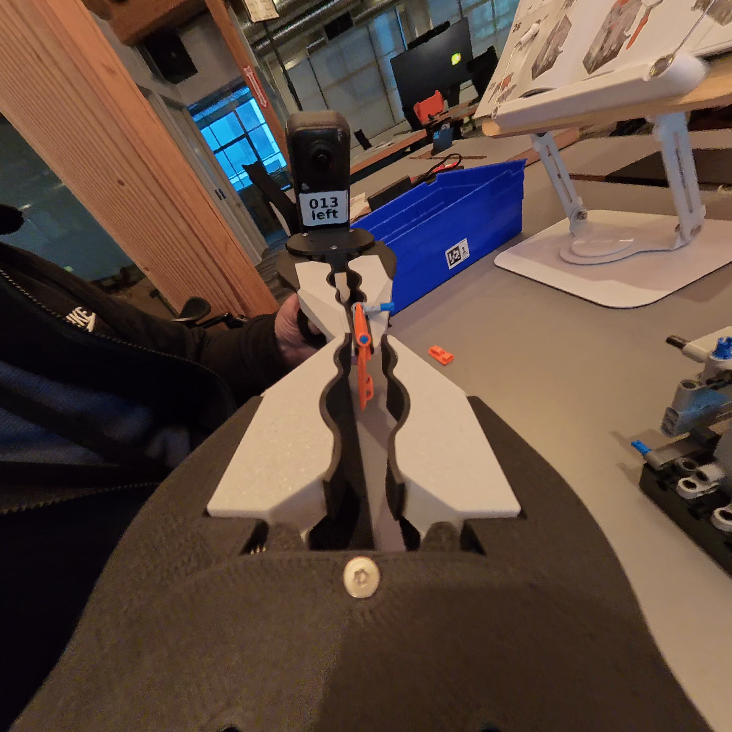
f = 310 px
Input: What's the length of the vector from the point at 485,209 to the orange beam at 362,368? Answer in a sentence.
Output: The Euclidean distance from the point at 485,209 to the orange beam at 362,368 measures 40.8 centimetres.
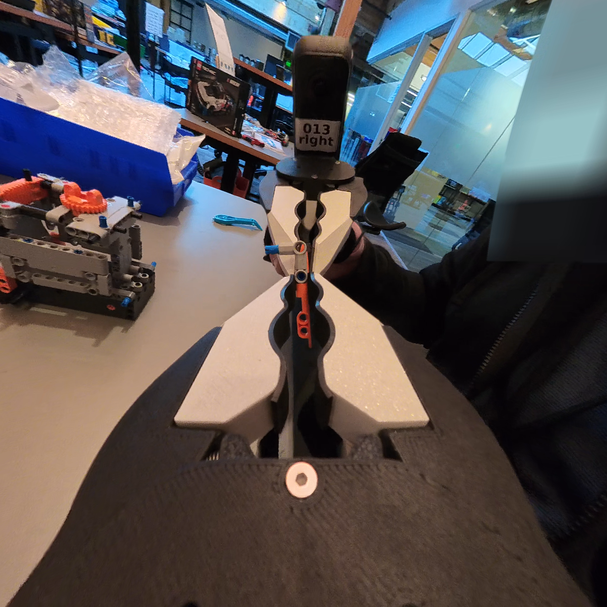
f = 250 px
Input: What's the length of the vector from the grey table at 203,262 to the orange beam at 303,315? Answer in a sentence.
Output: The Euclidean distance from the grey table at 203,262 to the orange beam at 303,315 measures 28.1 centimetres.
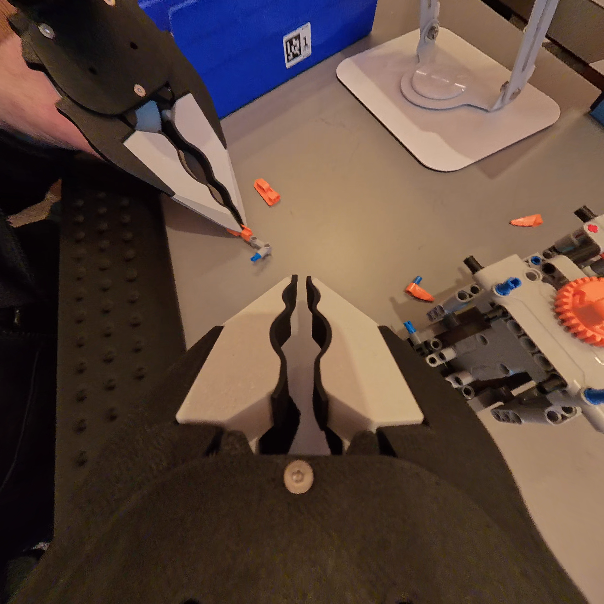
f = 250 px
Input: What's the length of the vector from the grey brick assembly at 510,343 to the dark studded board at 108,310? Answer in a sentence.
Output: The Euclidean distance from the grey brick assembly at 510,343 to the dark studded board at 108,310 measures 27.6 centimetres.
